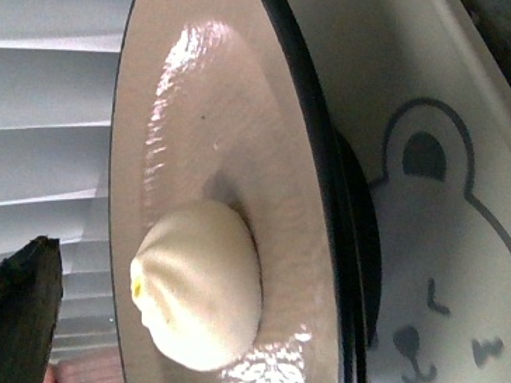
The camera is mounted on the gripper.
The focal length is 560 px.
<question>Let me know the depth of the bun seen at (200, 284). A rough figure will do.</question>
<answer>Roughly 18 cm from the viewpoint.</answer>
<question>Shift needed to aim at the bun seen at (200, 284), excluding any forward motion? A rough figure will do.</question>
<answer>2 cm to the left and 6 cm down to line up with the bun seen at (200, 284).</answer>
